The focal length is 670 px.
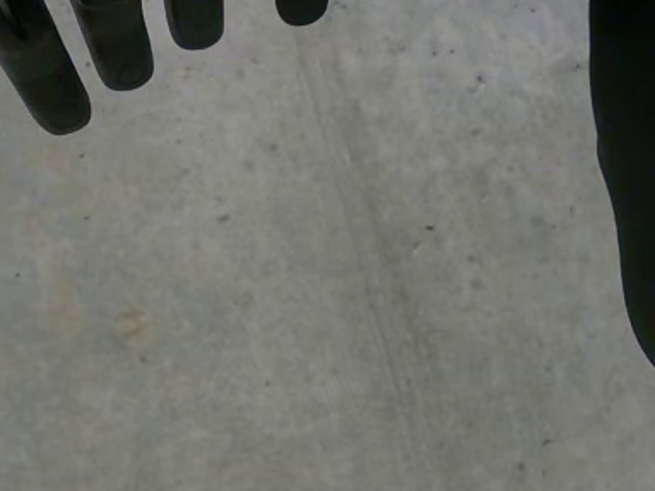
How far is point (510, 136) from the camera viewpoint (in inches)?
30.07

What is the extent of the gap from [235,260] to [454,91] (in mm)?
310

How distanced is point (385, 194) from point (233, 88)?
0.633 feet

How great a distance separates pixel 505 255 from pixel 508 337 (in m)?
0.09

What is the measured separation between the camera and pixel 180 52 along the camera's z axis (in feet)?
2.29

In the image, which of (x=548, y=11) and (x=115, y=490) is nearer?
(x=115, y=490)

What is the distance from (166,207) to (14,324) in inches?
7.05

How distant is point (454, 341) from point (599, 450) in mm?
206

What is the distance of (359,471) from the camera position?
2.178ft

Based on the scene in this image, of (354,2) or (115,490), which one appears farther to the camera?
(354,2)

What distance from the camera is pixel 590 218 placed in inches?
30.25

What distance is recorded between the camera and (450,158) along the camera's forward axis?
2.437ft

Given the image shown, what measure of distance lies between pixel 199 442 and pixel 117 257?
0.20 m

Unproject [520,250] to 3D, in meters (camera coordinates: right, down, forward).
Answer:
(0.213, 0.006, 0.743)

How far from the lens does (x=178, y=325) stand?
0.65 meters

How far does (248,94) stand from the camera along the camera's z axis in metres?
0.70

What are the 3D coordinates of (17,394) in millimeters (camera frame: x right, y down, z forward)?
(-286, 137, 609)

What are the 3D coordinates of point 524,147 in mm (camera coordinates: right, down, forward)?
(222, -110, 765)

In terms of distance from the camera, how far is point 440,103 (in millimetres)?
751

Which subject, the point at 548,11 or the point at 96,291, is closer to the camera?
the point at 96,291

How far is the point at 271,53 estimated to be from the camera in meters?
0.72
